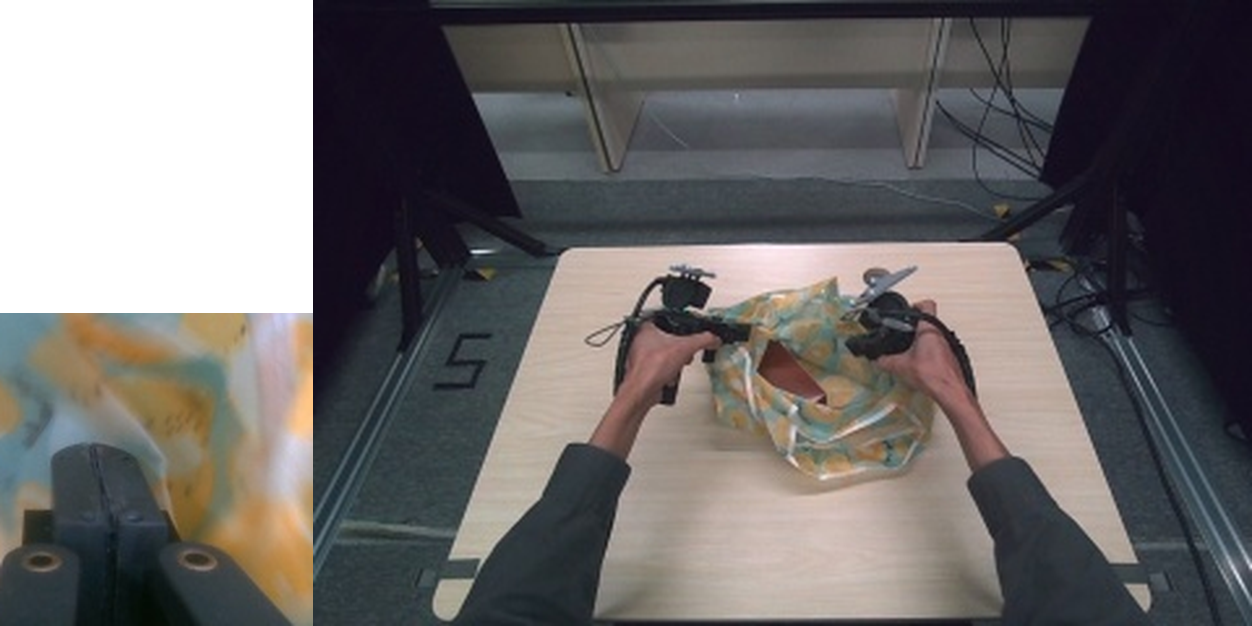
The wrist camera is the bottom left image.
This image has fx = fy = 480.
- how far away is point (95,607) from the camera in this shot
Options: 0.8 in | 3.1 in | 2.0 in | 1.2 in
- 3.1 in
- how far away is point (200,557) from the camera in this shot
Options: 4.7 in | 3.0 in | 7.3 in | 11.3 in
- 3.0 in
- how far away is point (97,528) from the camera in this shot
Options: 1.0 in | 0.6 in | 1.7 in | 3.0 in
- 3.0 in
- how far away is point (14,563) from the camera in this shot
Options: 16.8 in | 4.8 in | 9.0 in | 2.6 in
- 2.6 in
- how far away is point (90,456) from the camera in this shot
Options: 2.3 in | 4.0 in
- 4.0 in
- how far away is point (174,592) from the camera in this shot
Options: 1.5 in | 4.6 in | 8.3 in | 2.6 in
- 2.6 in
